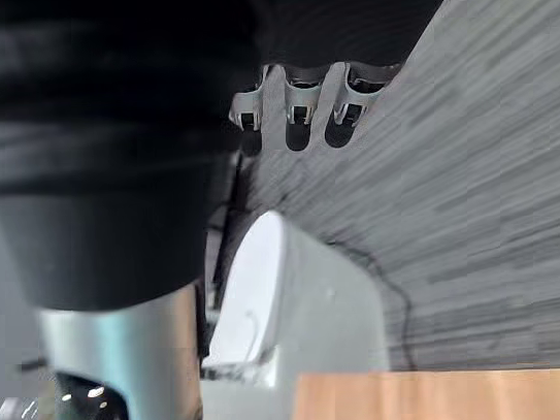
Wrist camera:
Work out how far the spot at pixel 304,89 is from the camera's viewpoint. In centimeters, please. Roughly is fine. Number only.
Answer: 15
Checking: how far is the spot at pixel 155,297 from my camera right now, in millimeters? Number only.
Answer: 61
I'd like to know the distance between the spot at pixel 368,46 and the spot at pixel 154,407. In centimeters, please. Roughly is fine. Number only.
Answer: 11
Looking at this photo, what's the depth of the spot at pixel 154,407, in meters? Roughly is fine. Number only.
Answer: 0.06
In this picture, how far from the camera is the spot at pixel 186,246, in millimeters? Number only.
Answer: 63
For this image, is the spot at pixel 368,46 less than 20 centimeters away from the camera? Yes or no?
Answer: Yes.
